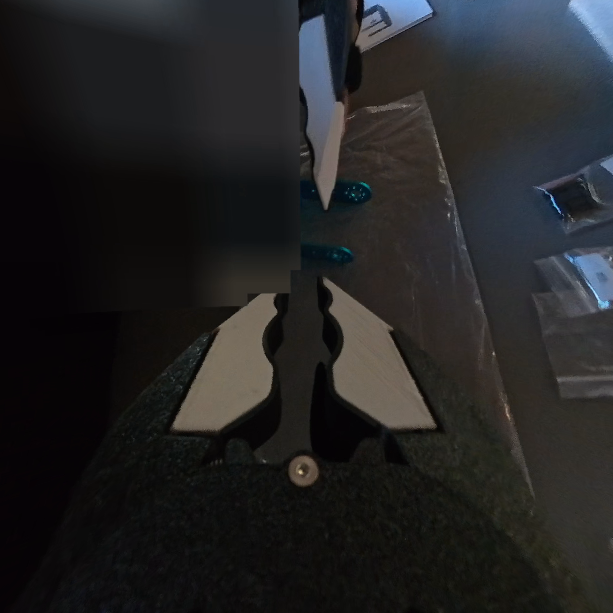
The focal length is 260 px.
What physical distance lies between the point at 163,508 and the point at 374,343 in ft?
0.228

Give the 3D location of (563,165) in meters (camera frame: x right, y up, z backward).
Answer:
(0.173, 0.095, -0.173)

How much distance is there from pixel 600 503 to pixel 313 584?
17.6cm

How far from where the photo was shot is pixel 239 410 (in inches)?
2.65

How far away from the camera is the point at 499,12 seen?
8.71 inches

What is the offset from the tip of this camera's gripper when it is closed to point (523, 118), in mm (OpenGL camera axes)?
(161, 124, -38)

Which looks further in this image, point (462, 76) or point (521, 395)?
point (462, 76)

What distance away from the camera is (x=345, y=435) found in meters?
0.073

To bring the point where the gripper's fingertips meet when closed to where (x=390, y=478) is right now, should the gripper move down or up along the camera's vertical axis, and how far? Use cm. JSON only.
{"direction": "down", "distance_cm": 4.9}

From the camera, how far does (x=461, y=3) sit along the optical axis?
236 mm

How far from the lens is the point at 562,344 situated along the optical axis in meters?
0.147

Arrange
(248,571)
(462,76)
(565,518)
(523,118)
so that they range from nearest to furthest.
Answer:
1. (248,571)
2. (565,518)
3. (523,118)
4. (462,76)

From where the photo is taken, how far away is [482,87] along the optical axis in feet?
0.680

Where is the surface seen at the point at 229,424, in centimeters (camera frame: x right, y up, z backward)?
(-1.9, -2.9, -6.4)

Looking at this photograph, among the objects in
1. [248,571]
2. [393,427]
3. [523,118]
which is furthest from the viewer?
[523,118]

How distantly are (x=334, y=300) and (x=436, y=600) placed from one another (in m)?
0.087

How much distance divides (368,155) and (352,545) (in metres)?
0.253

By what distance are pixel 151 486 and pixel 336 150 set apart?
189 mm

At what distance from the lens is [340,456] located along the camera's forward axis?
166 millimetres

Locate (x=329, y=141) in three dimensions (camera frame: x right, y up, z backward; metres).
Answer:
(0.015, 0.107, -0.166)

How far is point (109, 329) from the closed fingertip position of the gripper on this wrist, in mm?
218

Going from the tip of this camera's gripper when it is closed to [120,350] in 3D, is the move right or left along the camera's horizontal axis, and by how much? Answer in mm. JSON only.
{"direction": "left", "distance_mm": 178}

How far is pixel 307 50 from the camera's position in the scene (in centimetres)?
14.9

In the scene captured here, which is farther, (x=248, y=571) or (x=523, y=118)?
(x=523, y=118)

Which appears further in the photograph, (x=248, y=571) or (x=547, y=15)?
(x=547, y=15)

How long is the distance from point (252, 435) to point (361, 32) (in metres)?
0.379

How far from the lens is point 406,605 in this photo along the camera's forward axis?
0.037 m
